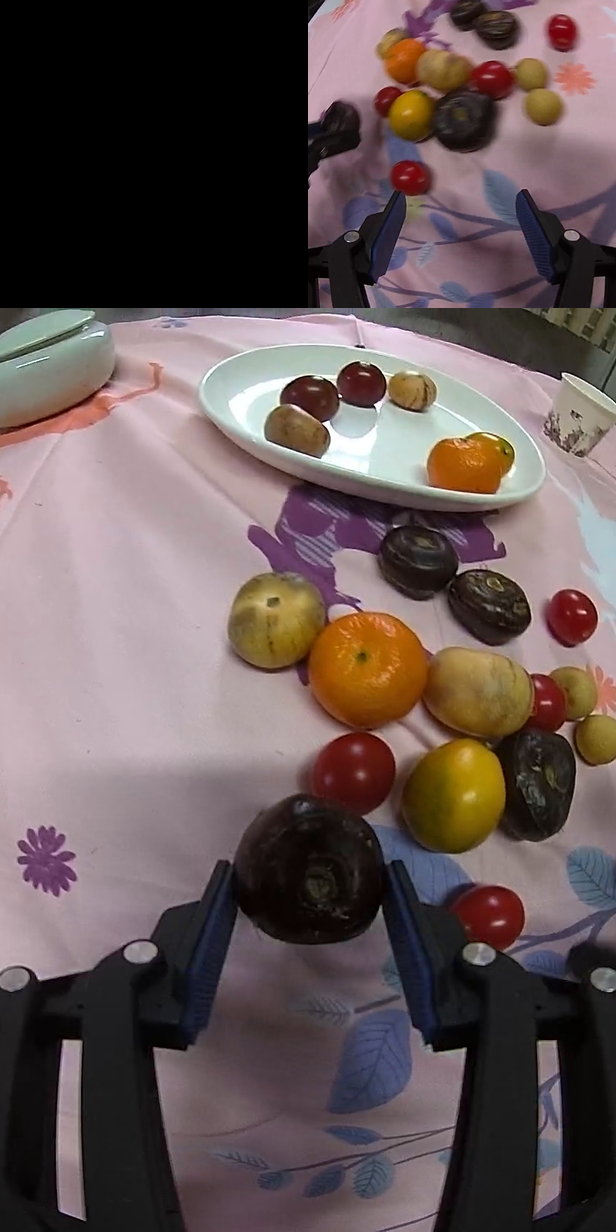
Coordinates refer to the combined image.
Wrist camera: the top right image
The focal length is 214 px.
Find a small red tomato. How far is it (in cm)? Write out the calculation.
Location: (409, 177)
Edges: (411, 160), (411, 196)
Span in pixels = 196 - 160 = 36 px
Real span ≈ 2.7 cm
Depth = focal length × real span / span in pixels = 214 × 2.7 / 36 = 16.1 cm
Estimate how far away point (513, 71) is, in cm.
15.8
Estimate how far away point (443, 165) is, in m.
0.168
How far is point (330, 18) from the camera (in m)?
0.337
